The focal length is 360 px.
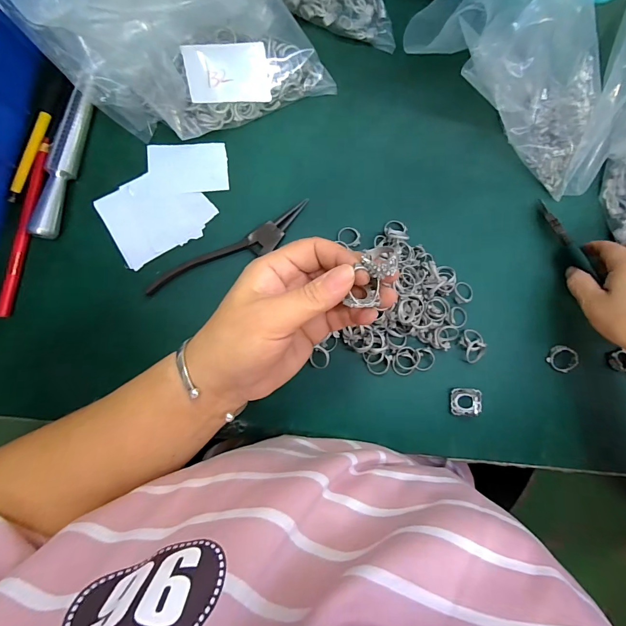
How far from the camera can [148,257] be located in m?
0.348

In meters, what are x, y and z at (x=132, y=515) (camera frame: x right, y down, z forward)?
(-0.090, 0.101, 0.200)

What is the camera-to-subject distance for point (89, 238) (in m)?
0.348

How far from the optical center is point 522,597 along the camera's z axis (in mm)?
189

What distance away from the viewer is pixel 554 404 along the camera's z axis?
353 millimetres

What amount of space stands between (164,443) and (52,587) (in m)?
0.075

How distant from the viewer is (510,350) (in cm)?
35.8

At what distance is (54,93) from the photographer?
350 mm

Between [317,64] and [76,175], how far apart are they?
0.261m

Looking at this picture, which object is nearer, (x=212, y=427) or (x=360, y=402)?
(x=212, y=427)

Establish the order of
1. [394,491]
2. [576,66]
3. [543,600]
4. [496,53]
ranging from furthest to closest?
1. [576,66]
2. [496,53]
3. [394,491]
4. [543,600]

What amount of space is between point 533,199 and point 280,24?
32.7 centimetres

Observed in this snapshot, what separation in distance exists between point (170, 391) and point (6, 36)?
13.74 inches

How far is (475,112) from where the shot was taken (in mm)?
352

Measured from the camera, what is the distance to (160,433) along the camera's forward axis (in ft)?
0.724

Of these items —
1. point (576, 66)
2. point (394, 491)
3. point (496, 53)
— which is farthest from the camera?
point (576, 66)

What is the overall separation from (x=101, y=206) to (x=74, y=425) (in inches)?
8.42

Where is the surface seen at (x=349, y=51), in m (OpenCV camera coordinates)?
(0.042, -0.293, 0.367)

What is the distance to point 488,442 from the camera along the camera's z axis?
1.140 feet

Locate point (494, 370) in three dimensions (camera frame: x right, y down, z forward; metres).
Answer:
(0.187, 0.056, 0.355)

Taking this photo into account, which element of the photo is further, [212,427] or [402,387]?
[402,387]

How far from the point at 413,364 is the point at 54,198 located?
1.201ft
